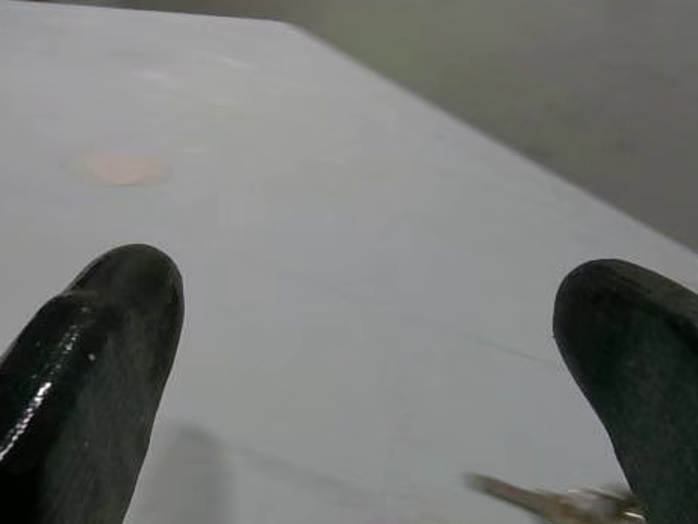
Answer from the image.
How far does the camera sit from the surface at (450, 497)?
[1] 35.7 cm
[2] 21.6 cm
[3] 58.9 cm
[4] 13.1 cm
2
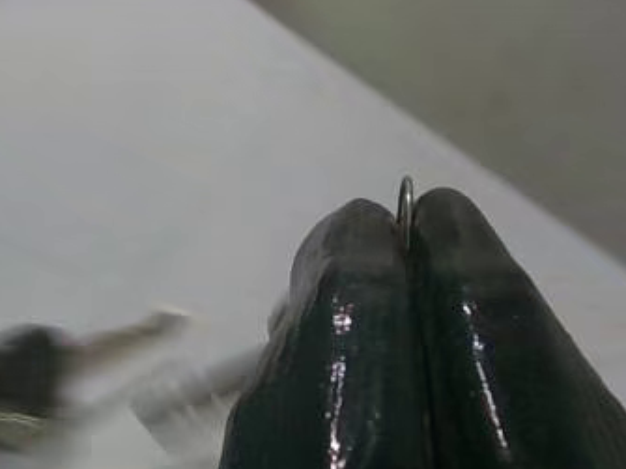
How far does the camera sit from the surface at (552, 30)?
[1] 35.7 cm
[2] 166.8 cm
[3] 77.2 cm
3
